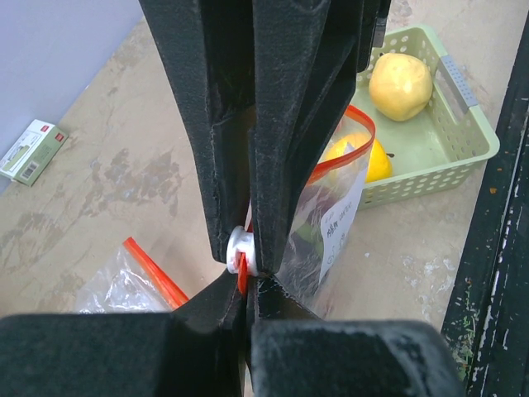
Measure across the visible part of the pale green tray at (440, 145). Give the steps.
Actual size: about 21.6 cm
Edges: (395, 31), (432, 192)
Apparent size = sqrt((432 - 395)^2 + (192 - 31)^2) = 165 px
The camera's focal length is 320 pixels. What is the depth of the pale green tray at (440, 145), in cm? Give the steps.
Distance = focal length * actual size / apparent size = 320 * 21.6 / 165 = 41.9 cm
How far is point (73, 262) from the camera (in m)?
0.47
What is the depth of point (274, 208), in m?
0.09
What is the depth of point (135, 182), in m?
0.51
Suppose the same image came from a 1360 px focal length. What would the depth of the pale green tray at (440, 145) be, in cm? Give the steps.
Distance = focal length * actual size / apparent size = 1360 * 21.6 / 165 = 178.0 cm
